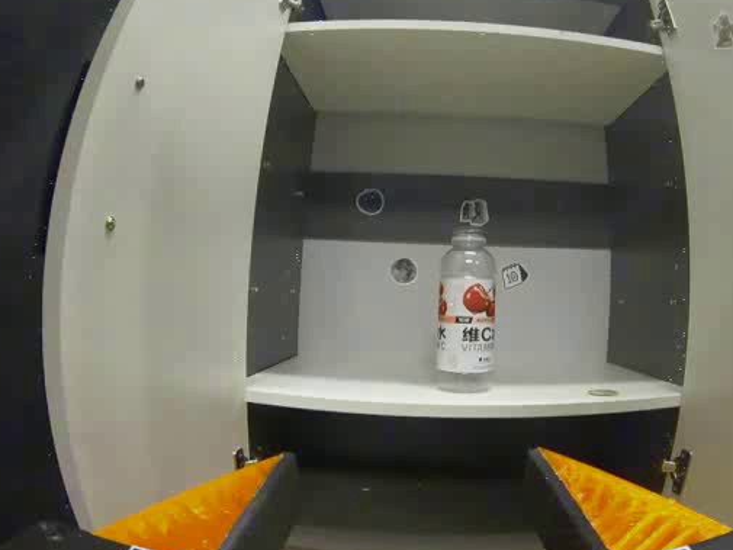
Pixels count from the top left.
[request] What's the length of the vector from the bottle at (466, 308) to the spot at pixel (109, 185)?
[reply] about 34.0 cm
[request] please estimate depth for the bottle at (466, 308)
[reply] about 44.4 cm
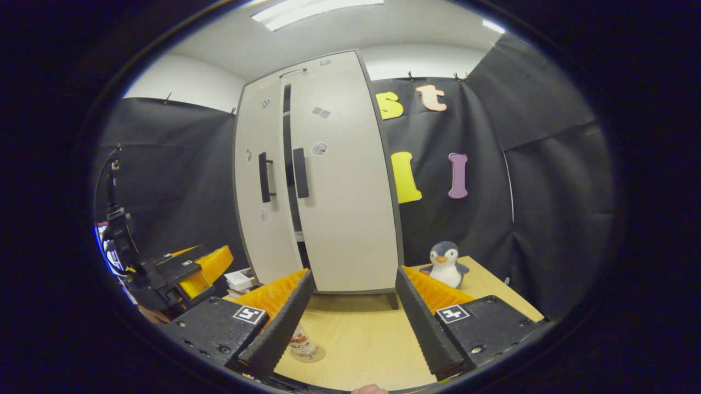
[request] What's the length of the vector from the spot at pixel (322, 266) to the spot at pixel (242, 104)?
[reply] about 73.7 cm
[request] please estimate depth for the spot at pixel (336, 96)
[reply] about 44.3 cm
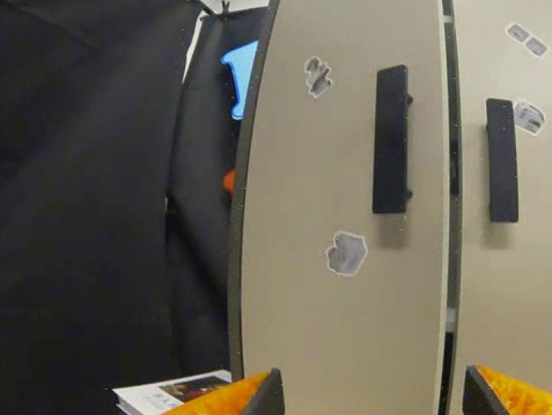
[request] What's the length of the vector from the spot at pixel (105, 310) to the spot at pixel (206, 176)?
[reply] about 40.7 cm
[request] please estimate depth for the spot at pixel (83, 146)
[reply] about 64.2 cm
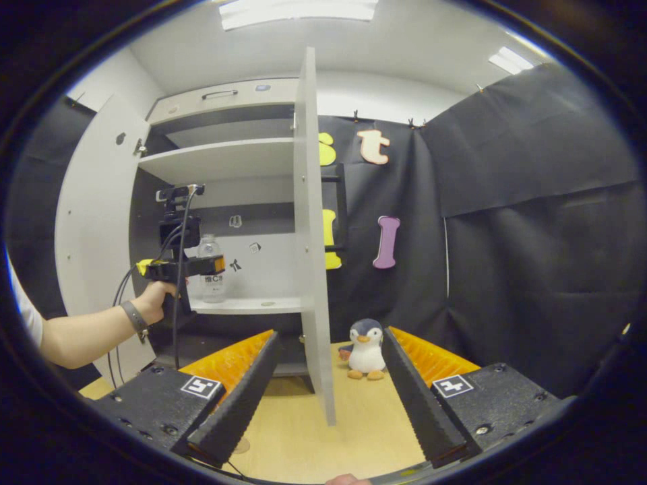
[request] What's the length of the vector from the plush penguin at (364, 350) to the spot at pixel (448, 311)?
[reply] about 65.3 cm
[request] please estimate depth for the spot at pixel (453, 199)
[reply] about 95.2 cm
